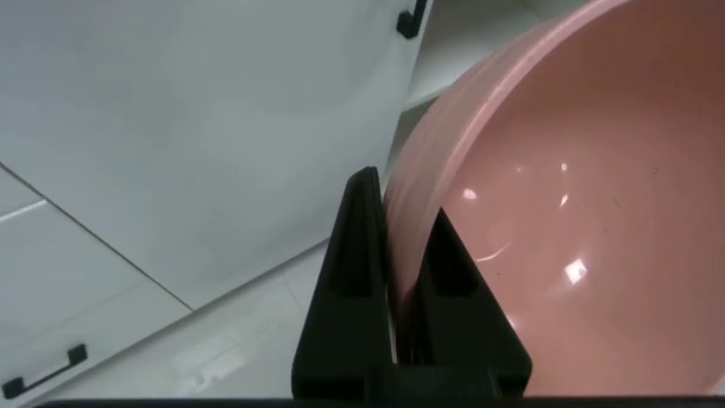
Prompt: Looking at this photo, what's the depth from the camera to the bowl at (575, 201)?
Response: 16.5 cm, roughly.

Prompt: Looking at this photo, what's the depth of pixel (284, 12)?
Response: 30.0 cm, roughly.

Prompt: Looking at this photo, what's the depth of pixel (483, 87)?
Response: 9.1 cm, roughly.

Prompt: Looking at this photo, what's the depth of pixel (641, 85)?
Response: 13.5 cm, roughly.

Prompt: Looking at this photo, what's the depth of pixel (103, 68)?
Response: 24.9 cm, roughly.

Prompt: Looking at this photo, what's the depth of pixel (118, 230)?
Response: 37.1 cm, roughly.

